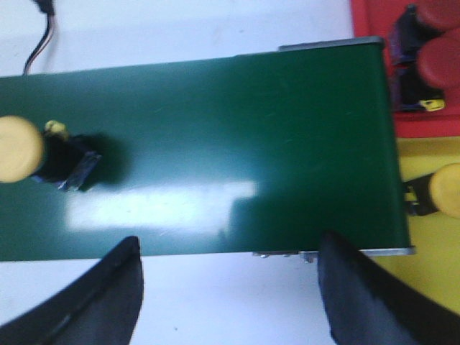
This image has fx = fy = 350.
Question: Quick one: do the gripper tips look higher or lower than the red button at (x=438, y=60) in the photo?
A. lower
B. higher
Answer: A

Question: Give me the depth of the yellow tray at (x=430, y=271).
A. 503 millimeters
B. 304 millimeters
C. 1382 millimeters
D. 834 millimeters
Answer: B

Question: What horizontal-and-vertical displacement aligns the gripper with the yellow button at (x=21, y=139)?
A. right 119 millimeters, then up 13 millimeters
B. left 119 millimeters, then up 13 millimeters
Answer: B

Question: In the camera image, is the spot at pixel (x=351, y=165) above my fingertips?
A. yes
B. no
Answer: A

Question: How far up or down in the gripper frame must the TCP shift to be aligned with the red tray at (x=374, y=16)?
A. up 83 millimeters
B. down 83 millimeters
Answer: A

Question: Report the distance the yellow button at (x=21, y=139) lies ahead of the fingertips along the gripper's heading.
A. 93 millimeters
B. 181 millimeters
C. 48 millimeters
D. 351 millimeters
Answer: A

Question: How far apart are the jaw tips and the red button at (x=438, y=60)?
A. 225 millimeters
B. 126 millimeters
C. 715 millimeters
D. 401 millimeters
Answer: A

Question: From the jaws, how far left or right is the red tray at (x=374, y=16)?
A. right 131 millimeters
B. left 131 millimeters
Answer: A

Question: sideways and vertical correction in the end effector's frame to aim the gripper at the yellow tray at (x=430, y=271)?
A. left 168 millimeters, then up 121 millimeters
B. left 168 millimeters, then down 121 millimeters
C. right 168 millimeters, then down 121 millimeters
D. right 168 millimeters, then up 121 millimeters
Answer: C

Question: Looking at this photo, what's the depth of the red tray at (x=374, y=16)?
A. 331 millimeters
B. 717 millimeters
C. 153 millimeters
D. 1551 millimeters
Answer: A

